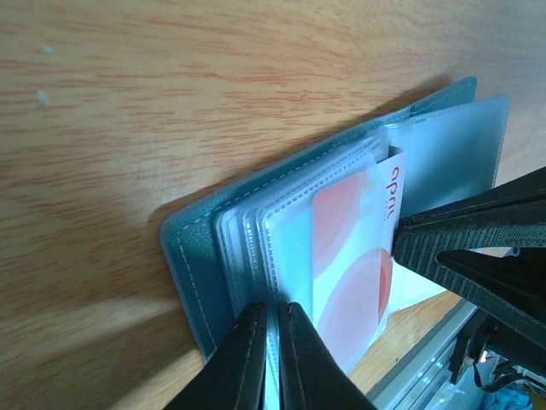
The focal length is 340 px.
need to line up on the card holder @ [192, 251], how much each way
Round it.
left 2cm, up 3cm
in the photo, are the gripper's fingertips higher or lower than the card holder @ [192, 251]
lower
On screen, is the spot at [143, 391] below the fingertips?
yes
